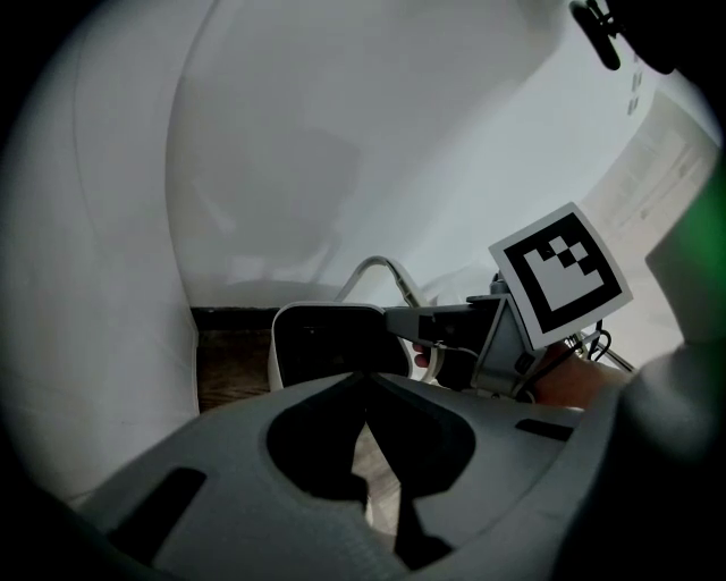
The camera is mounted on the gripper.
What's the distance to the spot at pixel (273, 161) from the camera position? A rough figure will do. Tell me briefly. It's roughly 141 millimeters from the lens.
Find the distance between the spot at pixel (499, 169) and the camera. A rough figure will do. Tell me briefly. The depth is 227 millimeters.
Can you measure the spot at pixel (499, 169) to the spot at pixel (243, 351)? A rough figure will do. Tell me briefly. 661 millimeters
